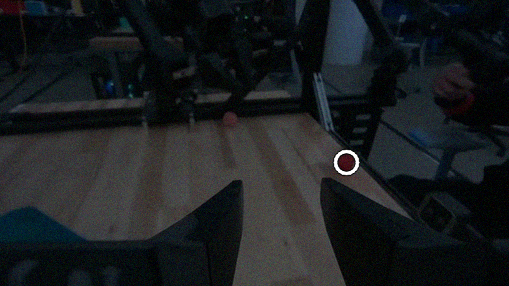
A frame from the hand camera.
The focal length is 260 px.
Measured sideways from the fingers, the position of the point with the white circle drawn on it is 15.6 centimeters to the right.
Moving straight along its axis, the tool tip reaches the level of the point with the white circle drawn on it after 34.8 centimeters.
